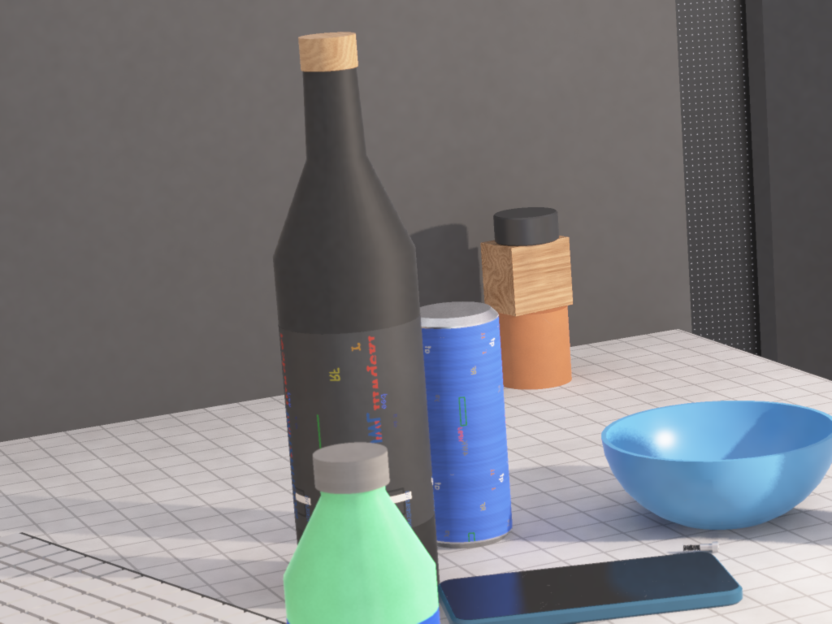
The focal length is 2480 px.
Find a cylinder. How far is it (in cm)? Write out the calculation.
Position in the image: (526, 227)
Opposite edges: (494, 226), (558, 226)
Size in pixels = 558 - 494 = 64 px
Real size ≈ 4.5 cm
Depth = focal length * real size / size in pixels = 2480 * 4.5 / 64 = 174.4 cm
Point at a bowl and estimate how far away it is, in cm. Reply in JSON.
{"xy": [720, 481], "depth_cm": 136.4}
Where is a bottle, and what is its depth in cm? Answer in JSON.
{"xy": [358, 549], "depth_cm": 97.7}
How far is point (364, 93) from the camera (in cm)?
179.5
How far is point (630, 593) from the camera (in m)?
1.282
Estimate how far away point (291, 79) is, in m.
1.772
